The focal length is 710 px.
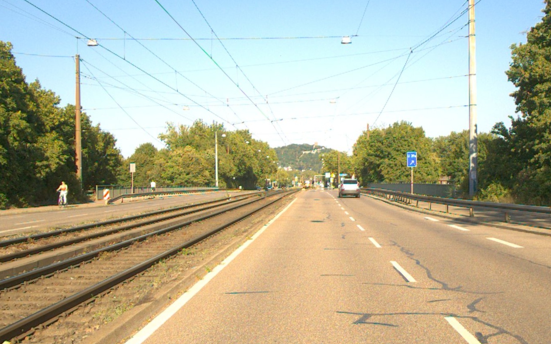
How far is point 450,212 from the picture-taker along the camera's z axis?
103 ft

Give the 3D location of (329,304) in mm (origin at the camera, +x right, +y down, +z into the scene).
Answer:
(668, 1588, 8785)

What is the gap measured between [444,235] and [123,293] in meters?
12.3

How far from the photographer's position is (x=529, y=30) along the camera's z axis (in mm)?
33792

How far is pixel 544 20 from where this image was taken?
3342 centimetres

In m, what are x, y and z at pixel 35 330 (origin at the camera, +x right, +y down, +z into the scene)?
(-2.43, 1.54, 7.38)

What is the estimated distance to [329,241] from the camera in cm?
1847

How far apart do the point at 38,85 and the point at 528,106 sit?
43.3 m

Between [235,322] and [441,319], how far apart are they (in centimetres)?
229

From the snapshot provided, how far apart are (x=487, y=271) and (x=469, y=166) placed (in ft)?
109

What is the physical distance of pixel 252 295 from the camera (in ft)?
31.6

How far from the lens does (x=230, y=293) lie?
9760 millimetres

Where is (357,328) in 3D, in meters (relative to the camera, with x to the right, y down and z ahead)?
(0.88, 1.58, 7.44)

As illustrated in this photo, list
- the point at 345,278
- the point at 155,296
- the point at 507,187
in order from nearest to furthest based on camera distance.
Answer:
1. the point at 155,296
2. the point at 345,278
3. the point at 507,187

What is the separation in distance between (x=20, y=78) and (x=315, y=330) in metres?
50.6

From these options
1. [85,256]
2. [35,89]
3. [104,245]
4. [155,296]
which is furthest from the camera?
[35,89]

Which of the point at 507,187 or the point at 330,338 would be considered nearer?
the point at 330,338

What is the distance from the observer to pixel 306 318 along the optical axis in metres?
8.00

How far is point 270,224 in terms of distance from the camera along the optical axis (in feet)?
84.4

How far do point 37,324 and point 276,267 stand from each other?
5.82 m

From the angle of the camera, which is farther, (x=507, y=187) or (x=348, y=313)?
(x=507, y=187)

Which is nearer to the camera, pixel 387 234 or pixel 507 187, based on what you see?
pixel 387 234

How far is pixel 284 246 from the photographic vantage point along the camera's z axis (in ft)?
55.1
